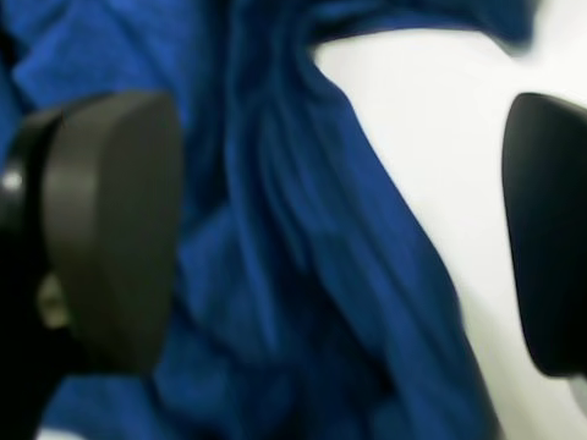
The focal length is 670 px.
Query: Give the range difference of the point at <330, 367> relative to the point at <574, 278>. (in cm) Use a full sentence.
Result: The camera's distance to the point at <330, 367> is greater than its distance to the point at <574, 278> by 9.4cm.
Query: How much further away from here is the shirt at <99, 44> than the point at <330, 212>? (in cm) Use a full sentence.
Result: Behind the point at <330, 212>, at a greater camera distance, sits the shirt at <99, 44>, by 3.7cm.
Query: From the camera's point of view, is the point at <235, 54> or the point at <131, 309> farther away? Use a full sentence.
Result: In this photo, of the point at <131, 309> and the point at <235, 54>, the more distant one is the point at <235, 54>.
